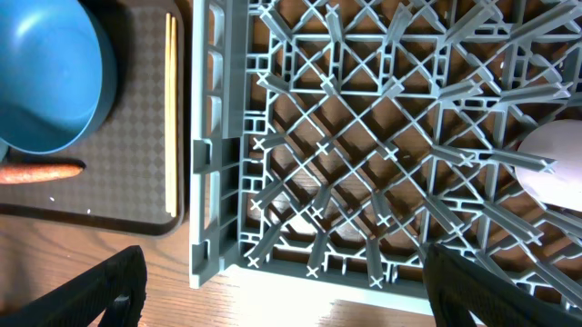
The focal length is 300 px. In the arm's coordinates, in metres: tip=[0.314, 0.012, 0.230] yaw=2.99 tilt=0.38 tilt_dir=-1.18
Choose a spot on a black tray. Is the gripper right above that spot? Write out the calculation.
Black tray: at (112, 199)
Where the gripper would land: (333, 172)
Error right in the image ≈ -0.297 m
Error up in the image ≈ -0.047 m
Image right, in the arm's axes = (cos(yaw), sin(yaw)) = (cos(2.99), sin(2.99)) = (-0.989, 0.151)
Image up, in the arm's axes = (-sin(yaw), cos(yaw)) = (-0.151, -0.989)
Move = error right × image right + error up × image up = -0.297 × (-0.989, 0.151) + (-0.047) × (-0.151, -0.989) = (0.301, 0.002) m
Target = tip + move = (0.314, 0.012) + (0.301, 0.002) = (0.615, 0.014) m
Distance to move = √(0.301² + 0.002²) = 0.301 m
Lined up (within 0.02 m)? 0.301 ≥ 0.02, so no
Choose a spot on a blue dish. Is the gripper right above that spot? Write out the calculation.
Blue dish: at (57, 59)
Where the gripper would land: (333, 172)
Error right in the image ≈ -0.359 m
Error up in the image ≈ 0.138 m
Image right, in the arm's axes = (cos(yaw), sin(yaw)) = (cos(2.99), sin(2.99)) = (-0.989, 0.151)
Image up, in the arm's axes = (-sin(yaw), cos(yaw)) = (-0.151, -0.989)
Move = error right × image right + error up × image up = -0.359 × (-0.989, 0.151) + 0.138 × (-0.151, -0.989) = (0.334, -0.191) m
Target = tip + move = (0.314, 0.012) + (0.334, -0.191) = (0.648, -0.179) m
Distance to move = √(0.334² + (-0.191)²) = 0.385 m
Lined up (within 0.02 m)? 0.385 ≥ 0.02, so no
